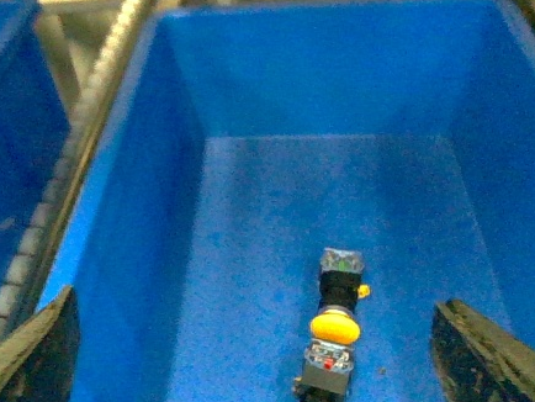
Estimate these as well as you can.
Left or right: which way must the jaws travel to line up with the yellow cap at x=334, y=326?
right
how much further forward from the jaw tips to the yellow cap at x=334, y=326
~0.205 meters
